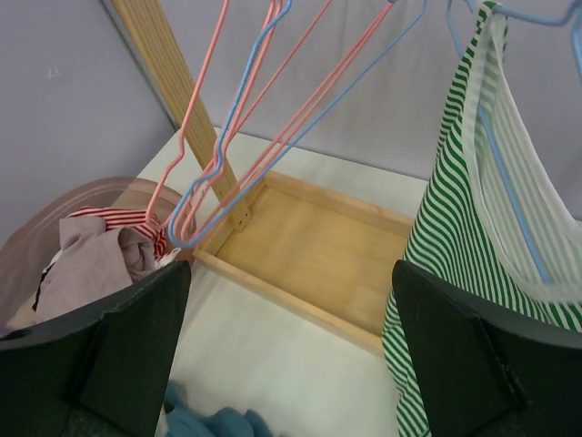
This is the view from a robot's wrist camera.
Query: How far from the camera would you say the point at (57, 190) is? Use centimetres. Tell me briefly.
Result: 76.7 centimeters.
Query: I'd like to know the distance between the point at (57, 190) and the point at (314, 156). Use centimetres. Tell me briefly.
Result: Just about 57.2 centimeters.
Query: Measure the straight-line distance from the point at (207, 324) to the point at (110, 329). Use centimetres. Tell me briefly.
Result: Straight line: 59.2 centimeters.
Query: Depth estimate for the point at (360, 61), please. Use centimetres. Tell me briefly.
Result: Around 58.8 centimeters.
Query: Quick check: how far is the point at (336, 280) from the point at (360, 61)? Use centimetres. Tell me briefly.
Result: Around 37.8 centimeters.
